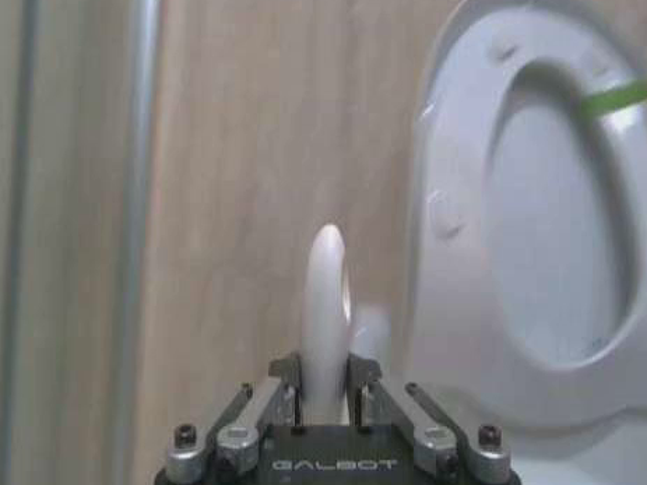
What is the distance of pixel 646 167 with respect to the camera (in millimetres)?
593

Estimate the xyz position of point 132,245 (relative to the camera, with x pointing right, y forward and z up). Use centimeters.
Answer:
(-35.0, 80.9, -0.4)

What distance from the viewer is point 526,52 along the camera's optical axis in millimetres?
628

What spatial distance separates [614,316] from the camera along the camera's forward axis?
59.1cm

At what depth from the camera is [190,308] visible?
817mm

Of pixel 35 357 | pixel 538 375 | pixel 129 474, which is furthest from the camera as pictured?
pixel 129 474

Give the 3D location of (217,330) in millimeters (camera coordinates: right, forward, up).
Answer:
(-196, 822, -120)

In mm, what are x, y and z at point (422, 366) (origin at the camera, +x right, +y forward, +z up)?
(111, 519, -105)

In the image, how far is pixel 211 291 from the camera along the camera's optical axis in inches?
32.40

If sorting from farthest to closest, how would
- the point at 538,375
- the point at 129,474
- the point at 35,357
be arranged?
the point at 129,474
the point at 35,357
the point at 538,375

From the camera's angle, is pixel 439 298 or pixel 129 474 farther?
pixel 129 474

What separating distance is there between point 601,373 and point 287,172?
544 millimetres

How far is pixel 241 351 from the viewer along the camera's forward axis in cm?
82.6

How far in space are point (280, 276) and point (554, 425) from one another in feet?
1.58

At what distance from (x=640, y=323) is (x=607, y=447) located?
4.63 inches

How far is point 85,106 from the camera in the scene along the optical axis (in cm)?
64.9

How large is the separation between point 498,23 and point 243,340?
57.1cm

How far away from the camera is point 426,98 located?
59.7 cm

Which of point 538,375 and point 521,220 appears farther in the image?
point 521,220

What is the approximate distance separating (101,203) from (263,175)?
0.28 m

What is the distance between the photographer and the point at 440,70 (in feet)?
2.03

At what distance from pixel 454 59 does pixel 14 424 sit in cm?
69.8

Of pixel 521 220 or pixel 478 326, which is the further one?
pixel 521 220
